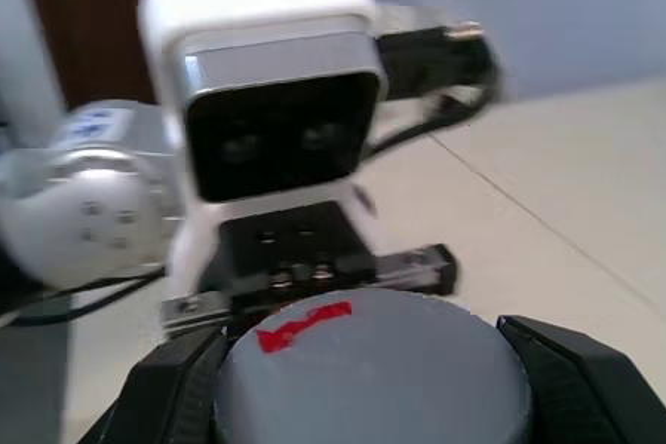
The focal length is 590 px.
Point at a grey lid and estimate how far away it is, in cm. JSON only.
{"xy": [367, 409], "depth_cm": 8.2}
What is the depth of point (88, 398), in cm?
36.6
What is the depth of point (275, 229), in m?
0.15
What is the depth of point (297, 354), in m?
0.09
